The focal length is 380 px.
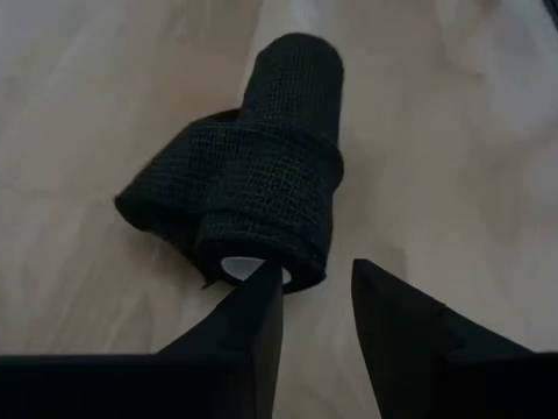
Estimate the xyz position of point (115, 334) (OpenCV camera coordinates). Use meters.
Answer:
(-0.053, 0.041, 0.123)

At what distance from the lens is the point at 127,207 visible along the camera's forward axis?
124 millimetres

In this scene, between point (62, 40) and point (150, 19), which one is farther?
point (150, 19)

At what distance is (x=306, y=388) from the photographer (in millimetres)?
126

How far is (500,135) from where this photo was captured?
229 mm

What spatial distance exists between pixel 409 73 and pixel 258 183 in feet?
0.593

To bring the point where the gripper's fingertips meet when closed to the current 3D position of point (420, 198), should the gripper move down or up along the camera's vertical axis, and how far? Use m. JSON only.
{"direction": "up", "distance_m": 0.026}

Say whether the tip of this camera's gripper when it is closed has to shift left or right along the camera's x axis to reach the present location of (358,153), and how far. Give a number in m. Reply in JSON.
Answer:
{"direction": "right", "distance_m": 0.030}

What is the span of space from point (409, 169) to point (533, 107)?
13.2cm

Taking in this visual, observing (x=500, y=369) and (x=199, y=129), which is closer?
(x=500, y=369)

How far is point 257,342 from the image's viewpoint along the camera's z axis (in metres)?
0.067

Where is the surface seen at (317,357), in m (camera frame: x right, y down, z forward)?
(0.014, 0.053, 0.133)

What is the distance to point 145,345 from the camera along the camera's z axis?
0.123 m

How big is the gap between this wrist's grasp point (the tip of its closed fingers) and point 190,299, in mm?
51

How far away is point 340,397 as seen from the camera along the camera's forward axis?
0.417ft

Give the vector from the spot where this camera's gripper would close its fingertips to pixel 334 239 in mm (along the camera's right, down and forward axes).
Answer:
(12, -7, 52)

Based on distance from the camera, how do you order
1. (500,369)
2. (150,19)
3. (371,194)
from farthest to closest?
1. (150,19)
2. (371,194)
3. (500,369)

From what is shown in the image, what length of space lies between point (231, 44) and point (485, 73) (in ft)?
0.591

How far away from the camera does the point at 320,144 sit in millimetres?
122

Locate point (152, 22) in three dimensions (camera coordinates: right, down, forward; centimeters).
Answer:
(-7.2, -10.7, 21.6)

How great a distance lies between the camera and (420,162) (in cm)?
20.0

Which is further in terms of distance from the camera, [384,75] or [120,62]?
[384,75]

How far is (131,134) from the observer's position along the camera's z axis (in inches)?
6.66

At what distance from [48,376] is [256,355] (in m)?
0.038

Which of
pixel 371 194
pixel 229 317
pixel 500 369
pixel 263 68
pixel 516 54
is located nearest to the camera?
pixel 500 369

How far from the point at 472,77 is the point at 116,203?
0.810 ft
